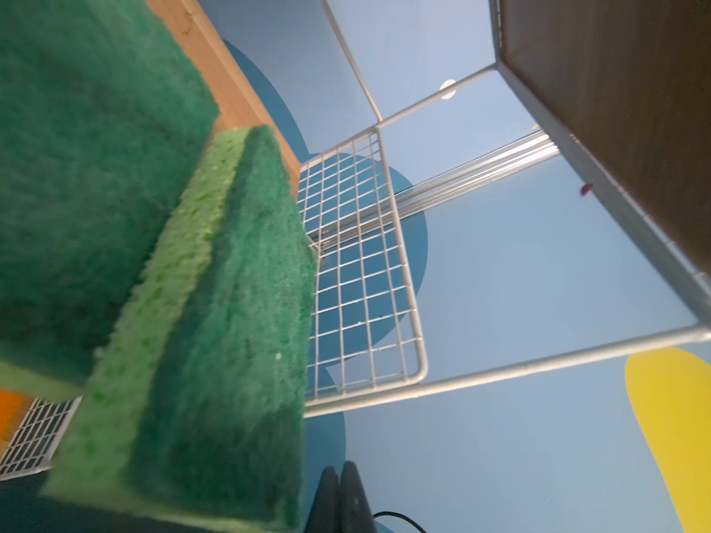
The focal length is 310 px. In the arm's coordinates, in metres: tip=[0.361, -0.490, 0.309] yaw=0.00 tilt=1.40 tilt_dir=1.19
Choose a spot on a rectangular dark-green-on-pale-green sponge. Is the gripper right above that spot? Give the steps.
Rectangular dark-green-on-pale-green sponge: at (64, 108)
Going straight down, the gripper lands at: (300, 464)
Gap right in the image ≈ -0.096 m
Gap up in the image ≈ 0.050 m
Image right, in the arm's axes = (cos(yaw), sin(yaw)) = (cos(0.00), sin(0.00)) = (1.000, 0.000)
Image up, in the arm's axes = (-sin(yaw), cos(yaw)) = (0.000, 1.000)
Move = gap right * image right + gap up * image up = -0.096 * (1.000, 0.000) + 0.050 * (0.000, 1.000) = (-0.096, 0.050) m
New position = tip + move = (0.361, -0.490) + (-0.096, 0.050) = (0.265, -0.440) m
Length of the move = sqrt((-0.096)^2 + 0.050^2) = 0.108 m
Lined up (within 0.02 m)? 0.108 >= 0.02, so no
